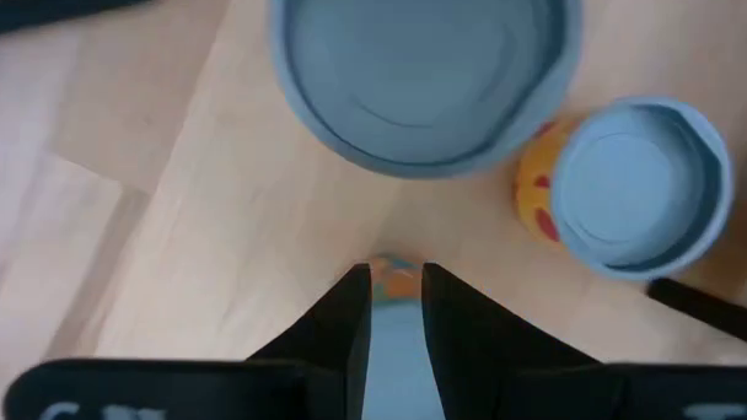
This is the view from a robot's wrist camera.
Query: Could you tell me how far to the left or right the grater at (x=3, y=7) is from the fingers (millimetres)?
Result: Left: 146 millimetres.
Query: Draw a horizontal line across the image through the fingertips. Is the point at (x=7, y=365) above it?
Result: No.
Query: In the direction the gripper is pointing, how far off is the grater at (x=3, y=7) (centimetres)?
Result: 7.1 centimetres.
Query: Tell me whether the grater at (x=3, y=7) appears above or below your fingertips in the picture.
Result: Above.
